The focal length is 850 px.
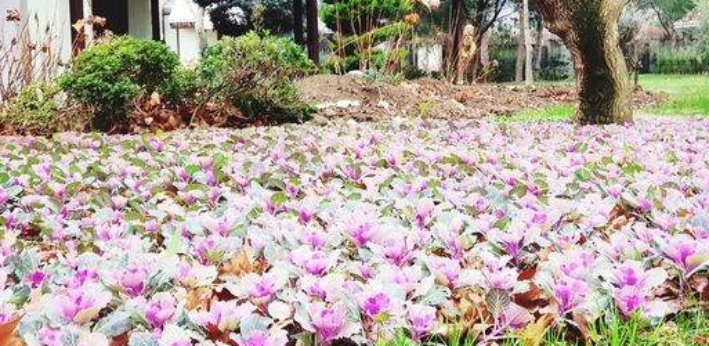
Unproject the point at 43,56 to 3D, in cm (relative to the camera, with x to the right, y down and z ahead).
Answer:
(-289, -108, 795)

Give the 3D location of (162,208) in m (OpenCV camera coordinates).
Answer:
(-0.54, 0.10, 2.39)

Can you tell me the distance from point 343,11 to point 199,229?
35.5 feet

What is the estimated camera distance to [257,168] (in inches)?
125

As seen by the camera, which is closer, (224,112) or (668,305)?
(668,305)

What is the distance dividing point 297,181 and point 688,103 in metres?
9.90

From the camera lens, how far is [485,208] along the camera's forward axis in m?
2.39

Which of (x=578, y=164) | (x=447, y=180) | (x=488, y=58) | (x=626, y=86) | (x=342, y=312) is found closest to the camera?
(x=342, y=312)

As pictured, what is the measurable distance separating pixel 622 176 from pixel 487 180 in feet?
1.73

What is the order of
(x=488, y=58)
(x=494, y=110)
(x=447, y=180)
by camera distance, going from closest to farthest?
1. (x=447, y=180)
2. (x=494, y=110)
3. (x=488, y=58)

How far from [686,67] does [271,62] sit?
926 inches

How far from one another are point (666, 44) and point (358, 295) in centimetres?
3015

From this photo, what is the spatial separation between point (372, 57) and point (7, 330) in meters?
11.1

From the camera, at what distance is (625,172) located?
122 inches

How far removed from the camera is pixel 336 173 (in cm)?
333

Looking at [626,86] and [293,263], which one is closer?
[293,263]

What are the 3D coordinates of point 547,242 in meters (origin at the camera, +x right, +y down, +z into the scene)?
(0.44, 0.16, 1.93)

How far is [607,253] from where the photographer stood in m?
1.79

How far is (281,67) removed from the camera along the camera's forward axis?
23.8ft

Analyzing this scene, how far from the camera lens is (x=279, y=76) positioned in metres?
7.29

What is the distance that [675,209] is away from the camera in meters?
2.24

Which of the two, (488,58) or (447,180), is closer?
(447,180)

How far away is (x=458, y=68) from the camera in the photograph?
41.8 feet
